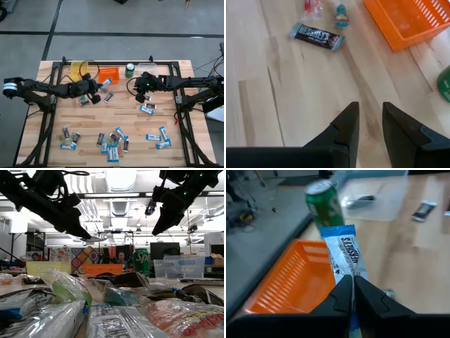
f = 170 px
Input: The dark bar near [317, 37] is how far from the camera?
Output: About 28.8 cm.
Input: Measure how far the dark bar near [317, 37] and the point at [248, 14] are from each other.
Output: About 13.2 cm.
Input: Please report the distance between the lens and the point at [233, 113].
Output: About 25.6 cm.
Input: If I'm looking through this camera, how far away is the point at [367, 64]?
Output: About 27.9 cm.
Input: Along the viewing direction, how far away is the point at [347, 70]?
Output: About 27.6 cm.
Input: Is the point at [405, 67] more distant from the camera than 18 cm? Write 1 for yes and 0 for no.
Output: 1
Input: Is the point at [227, 84] less than 50 cm from the camera? Write 1 for yes and 0 for no.
Output: 1
